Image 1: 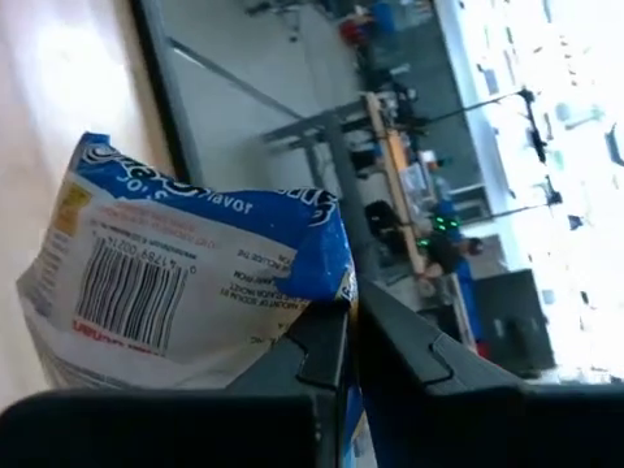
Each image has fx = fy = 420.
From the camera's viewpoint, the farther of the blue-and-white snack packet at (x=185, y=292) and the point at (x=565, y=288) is the point at (x=565, y=288).
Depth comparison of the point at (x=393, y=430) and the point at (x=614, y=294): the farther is the point at (x=614, y=294).
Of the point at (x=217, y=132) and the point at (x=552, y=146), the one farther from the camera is the point at (x=552, y=146).
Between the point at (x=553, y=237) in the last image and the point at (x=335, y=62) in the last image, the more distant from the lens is the point at (x=335, y=62) in the last image.
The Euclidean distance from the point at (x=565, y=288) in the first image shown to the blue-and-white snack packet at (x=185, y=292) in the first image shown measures 3.99 metres.
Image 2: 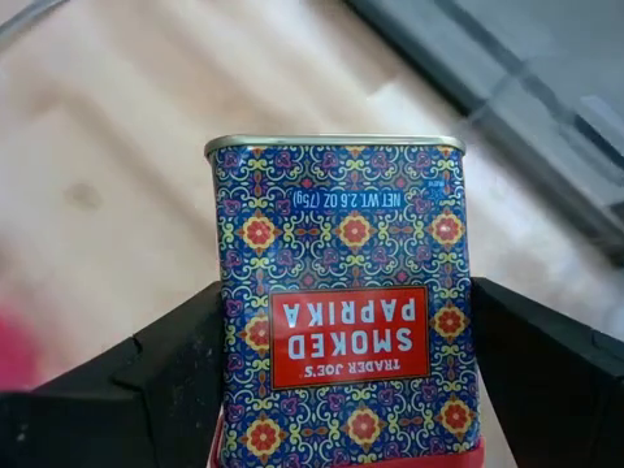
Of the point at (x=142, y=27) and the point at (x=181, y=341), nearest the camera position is the point at (x=181, y=341).
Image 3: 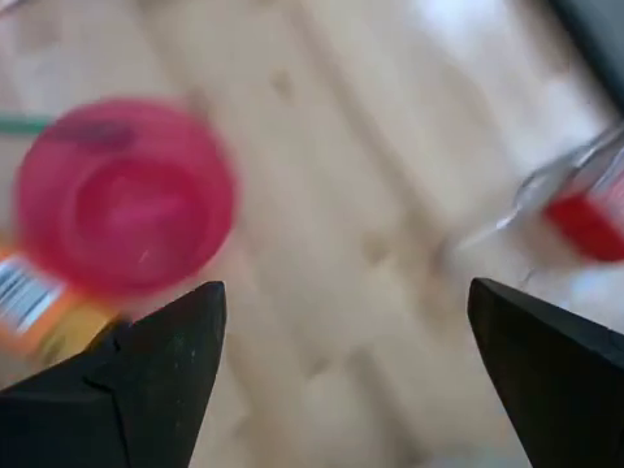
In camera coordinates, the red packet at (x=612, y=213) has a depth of 0.30 metres.
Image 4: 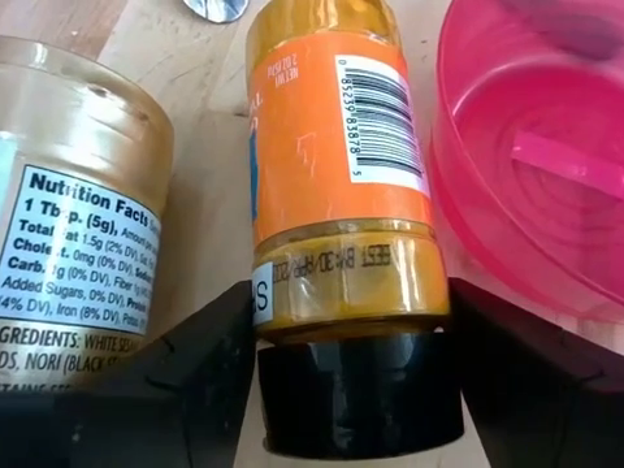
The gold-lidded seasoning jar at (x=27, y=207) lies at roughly 0.08 metres from the camera.
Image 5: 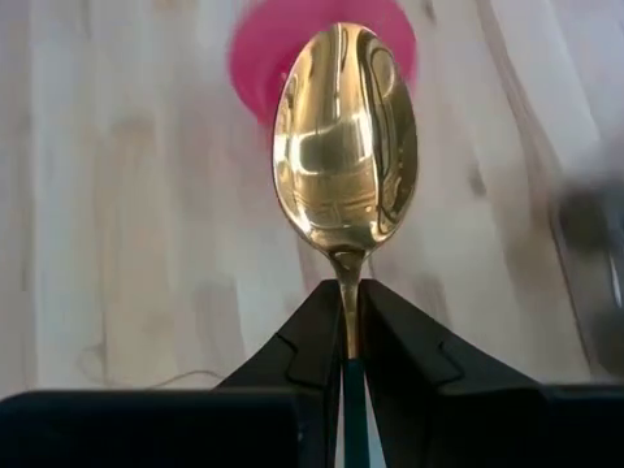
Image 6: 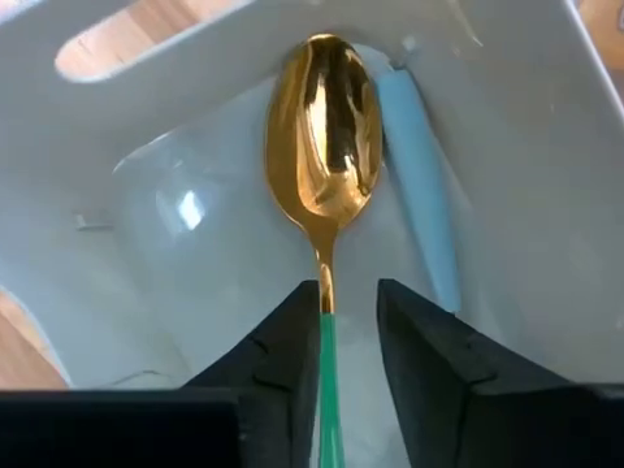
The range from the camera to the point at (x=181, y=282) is 0.16 metres.
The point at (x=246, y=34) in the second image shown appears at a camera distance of 0.36 metres.
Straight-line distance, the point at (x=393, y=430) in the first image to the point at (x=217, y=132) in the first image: 2.47 metres.
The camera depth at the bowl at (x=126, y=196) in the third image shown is 0.28 metres.
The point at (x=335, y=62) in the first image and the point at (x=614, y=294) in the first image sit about 3.30 metres from each other.
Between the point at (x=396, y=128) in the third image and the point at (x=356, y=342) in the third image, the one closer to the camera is the point at (x=356, y=342) in the third image.
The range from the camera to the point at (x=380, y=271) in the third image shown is 0.31 metres.
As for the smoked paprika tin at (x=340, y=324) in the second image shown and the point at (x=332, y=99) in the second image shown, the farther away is the point at (x=332, y=99) in the second image shown.
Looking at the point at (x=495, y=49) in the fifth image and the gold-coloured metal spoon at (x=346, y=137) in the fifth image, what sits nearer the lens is the gold-coloured metal spoon at (x=346, y=137) in the fifth image.
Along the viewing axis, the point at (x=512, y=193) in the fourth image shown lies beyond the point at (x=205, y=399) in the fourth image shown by 0.07 metres.
